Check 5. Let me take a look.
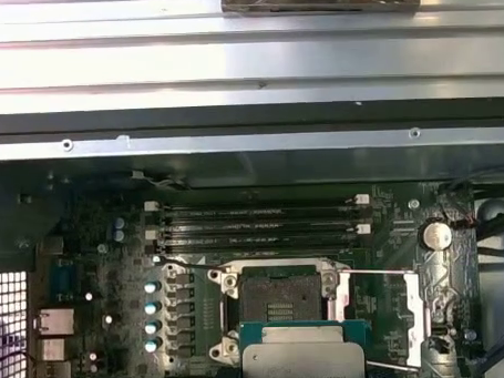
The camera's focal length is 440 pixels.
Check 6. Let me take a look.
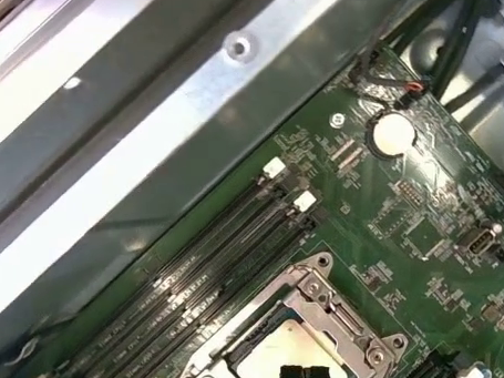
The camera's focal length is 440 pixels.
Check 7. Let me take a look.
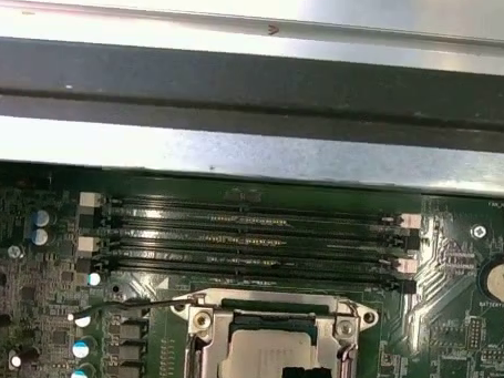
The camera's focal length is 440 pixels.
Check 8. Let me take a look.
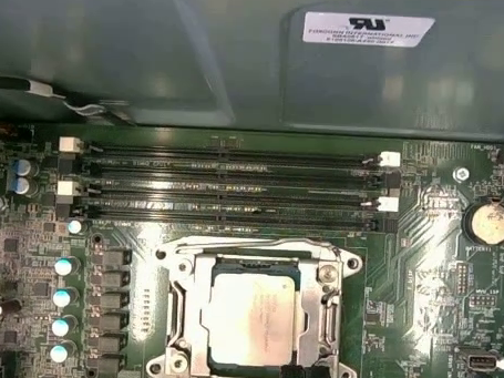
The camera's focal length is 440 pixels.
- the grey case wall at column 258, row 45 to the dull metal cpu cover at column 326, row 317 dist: 13.4cm
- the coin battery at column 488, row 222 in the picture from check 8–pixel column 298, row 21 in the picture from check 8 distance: 15.2cm
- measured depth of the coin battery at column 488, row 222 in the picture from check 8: 20.5cm
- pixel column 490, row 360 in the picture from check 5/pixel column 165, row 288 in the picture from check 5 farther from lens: Pixel column 165, row 288 in the picture from check 5
